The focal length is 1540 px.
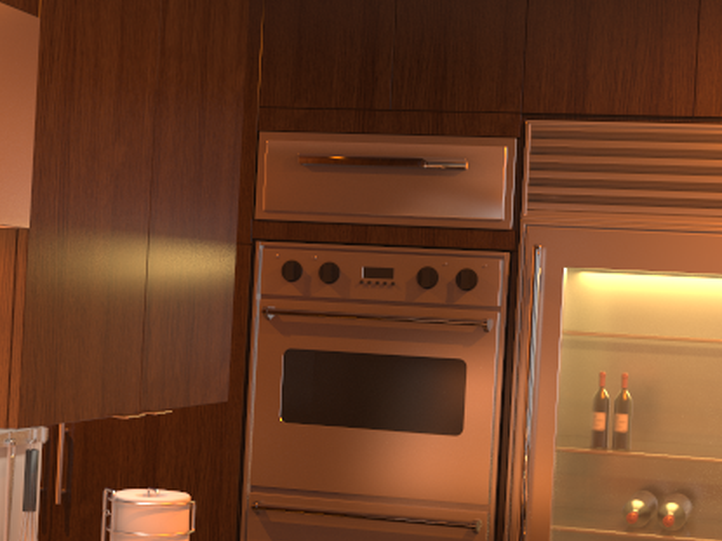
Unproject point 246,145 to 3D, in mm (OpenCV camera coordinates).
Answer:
(-336, -367, 4555)

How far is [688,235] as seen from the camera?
4.17 meters

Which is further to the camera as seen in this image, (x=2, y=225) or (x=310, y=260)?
(x=310, y=260)

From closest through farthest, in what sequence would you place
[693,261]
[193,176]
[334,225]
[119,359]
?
1. [119,359]
2. [193,176]
3. [693,261]
4. [334,225]

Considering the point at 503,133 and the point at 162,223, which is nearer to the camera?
the point at 162,223

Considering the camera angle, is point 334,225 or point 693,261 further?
point 334,225

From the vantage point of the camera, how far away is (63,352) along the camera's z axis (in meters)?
2.48

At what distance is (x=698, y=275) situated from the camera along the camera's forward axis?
165 inches

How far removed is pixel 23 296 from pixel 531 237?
218 centimetres

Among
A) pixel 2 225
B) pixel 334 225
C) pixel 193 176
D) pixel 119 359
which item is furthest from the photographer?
pixel 334 225

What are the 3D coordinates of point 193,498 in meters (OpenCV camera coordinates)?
(-0.49, 0.67, 4.56)

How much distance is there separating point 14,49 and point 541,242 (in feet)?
7.38

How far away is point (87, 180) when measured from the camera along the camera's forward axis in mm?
2535

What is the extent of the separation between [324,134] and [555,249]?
76 cm

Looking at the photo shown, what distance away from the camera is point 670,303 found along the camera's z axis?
420cm

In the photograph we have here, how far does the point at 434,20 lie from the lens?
14.5 ft

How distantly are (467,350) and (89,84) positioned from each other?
2027 mm

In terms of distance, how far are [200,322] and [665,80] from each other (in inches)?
69.6

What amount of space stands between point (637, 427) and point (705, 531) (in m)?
0.34

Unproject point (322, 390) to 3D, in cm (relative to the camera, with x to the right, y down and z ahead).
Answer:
(-11, 35, 445)

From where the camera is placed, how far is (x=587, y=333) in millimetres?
4259

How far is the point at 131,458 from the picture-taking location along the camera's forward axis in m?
4.62

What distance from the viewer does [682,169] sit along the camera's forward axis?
4.21m
